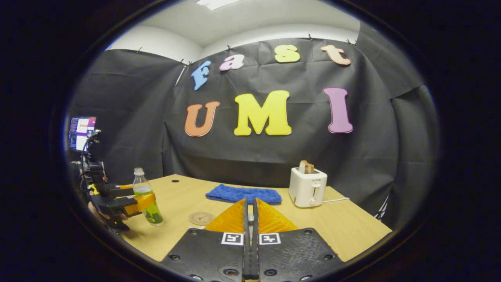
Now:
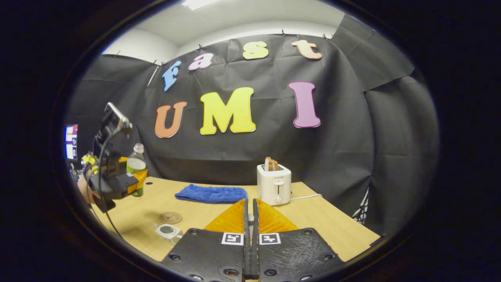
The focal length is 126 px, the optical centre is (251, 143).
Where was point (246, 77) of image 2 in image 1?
[281, 80]
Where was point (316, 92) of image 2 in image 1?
[348, 98]
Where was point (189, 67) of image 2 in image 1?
[220, 67]
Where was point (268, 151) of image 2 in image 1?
[302, 154]
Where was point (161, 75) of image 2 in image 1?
[190, 74]
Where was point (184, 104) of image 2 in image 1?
[217, 104]
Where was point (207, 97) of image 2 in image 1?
[241, 98]
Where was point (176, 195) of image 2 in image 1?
[207, 194]
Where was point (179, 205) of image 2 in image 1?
[210, 205]
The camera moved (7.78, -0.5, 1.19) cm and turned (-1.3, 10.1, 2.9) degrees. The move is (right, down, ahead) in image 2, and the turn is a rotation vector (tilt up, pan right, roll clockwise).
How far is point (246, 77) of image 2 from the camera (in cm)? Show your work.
In image 1: (281, 80)
Lens distortion: too large to triangulate
Depth by eye ≈ 74.9 cm
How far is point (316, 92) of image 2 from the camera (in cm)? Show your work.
In image 1: (348, 98)
Lens distortion: too large to triangulate
Depth by eye ≈ 61.5 cm
